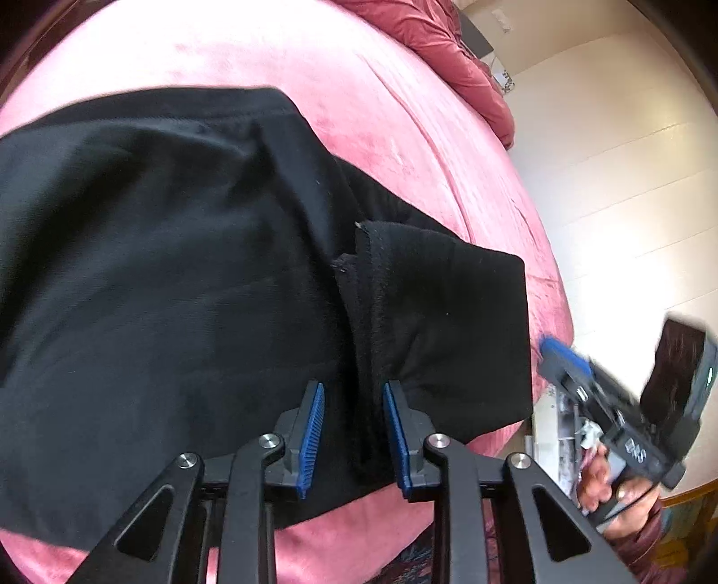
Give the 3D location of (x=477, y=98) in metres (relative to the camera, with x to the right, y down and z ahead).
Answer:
(0.560, -0.973, 0.871)

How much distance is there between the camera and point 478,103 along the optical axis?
0.903 metres

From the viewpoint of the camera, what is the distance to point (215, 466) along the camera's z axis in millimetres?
69

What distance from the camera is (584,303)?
1469 millimetres

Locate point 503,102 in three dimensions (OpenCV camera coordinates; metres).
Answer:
(0.798, -1.125, 0.988)

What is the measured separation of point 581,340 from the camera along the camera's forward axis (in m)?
1.516

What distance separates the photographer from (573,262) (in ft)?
4.867

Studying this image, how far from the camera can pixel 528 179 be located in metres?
1.549

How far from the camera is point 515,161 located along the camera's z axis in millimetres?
1576

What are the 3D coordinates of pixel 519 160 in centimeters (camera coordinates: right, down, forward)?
(123.4, -113.8, 155.5)

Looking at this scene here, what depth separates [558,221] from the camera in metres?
1.490

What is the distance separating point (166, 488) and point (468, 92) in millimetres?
1402

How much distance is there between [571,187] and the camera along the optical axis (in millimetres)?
1345

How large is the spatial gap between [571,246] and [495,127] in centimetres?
102.4
